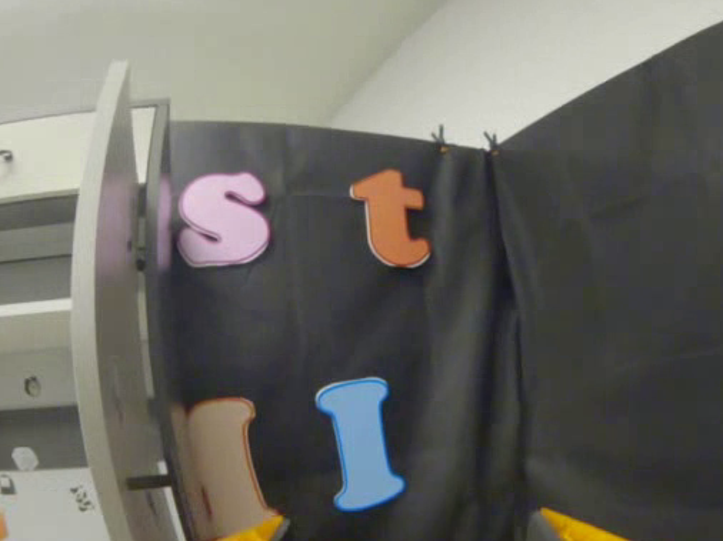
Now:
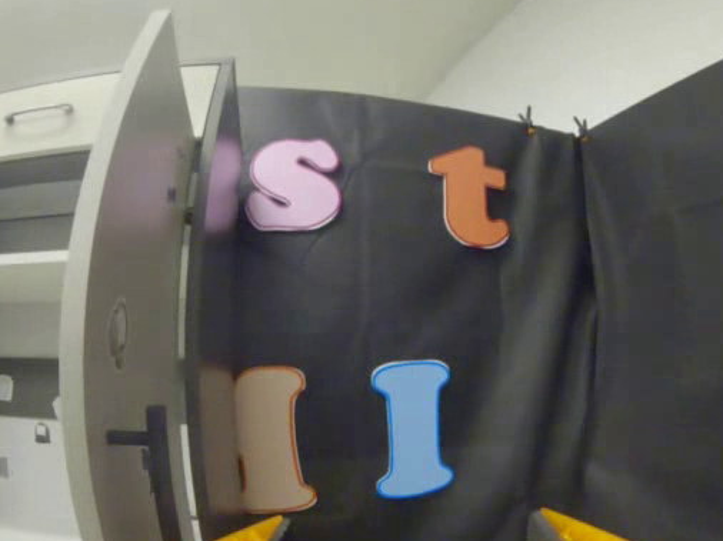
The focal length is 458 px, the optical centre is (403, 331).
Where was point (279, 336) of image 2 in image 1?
[224, 368]
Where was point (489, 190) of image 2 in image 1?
[408, 211]
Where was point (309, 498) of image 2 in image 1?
[274, 520]
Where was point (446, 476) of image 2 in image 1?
[398, 484]
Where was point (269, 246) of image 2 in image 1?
[204, 282]
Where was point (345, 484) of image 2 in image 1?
[304, 503]
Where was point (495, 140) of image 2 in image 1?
[410, 161]
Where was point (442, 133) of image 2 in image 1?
[360, 158]
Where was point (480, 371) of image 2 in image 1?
[416, 384]
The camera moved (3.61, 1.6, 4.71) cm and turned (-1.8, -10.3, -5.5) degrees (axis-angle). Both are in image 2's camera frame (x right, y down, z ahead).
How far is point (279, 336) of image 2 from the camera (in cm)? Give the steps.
Same point in image 1: (224, 368)
Lens distortion: too large to triangulate
Depth by eye ≈ 80.5 cm
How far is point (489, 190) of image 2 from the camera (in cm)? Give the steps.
Same point in image 1: (408, 211)
Lens distortion: too large to triangulate
Depth by eye ≈ 100.1 cm
